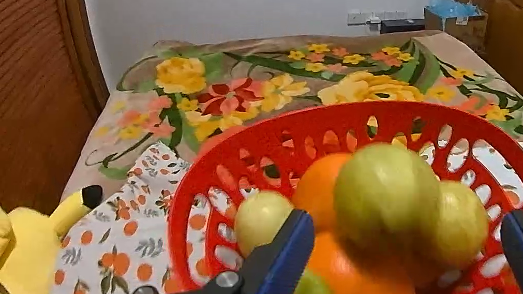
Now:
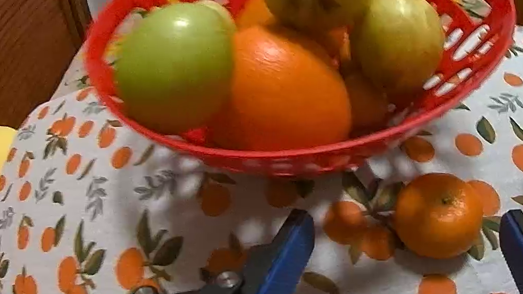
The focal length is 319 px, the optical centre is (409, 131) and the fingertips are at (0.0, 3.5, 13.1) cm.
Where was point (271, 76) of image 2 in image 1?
out of view
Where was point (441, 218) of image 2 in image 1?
out of view
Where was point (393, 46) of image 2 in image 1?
[450, 250]
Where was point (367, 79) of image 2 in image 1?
[422, 258]
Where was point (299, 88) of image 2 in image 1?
out of view
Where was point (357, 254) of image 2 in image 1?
out of view
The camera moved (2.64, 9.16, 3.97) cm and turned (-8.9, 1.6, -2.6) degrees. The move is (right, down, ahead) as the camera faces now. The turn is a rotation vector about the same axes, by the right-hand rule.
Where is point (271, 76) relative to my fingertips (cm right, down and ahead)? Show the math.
In image 1: out of view, so can't triangulate
Depth: about 13.1 cm
Right of the camera: about -6.1 cm
Down from the camera: about -2.5 cm
Offset = (right, down, depth) - fingertips = (-6.1, -2.5, 13.1) - (0.0, 3.5, 13.1) = (-6.1, -6.0, 0.0) cm
Between the fingers? no
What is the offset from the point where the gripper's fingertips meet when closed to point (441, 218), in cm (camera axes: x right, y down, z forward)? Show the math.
In image 1: out of view, so can't triangulate
Depth: about 14.4 cm
Right of the camera = (x - centre x) * depth / focal length = (441 - 409) * 14.4 / 319 = 1.4 cm
Down from the camera = (y - centre y) * depth / focal length = (218 - 131) * 14.4 / 319 = 3.9 cm
Offset = (right, down, depth) - fingertips = (1.4, 3.9, 14.4) - (0.0, 3.5, 13.1) = (1.4, 0.4, 1.3) cm
Between the fingers? maybe
